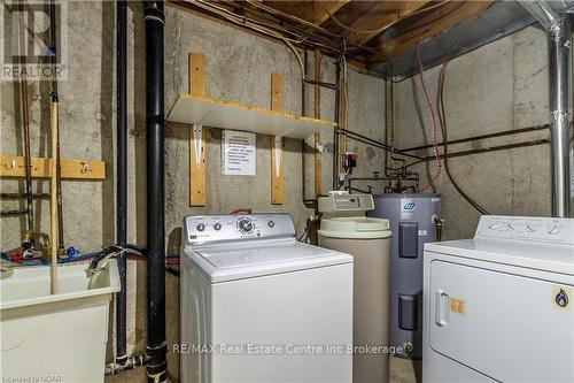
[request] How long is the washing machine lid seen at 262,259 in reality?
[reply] 0.67 m.
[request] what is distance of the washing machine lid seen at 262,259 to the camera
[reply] 1.39 m.
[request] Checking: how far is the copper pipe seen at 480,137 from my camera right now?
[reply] 2.17 m.
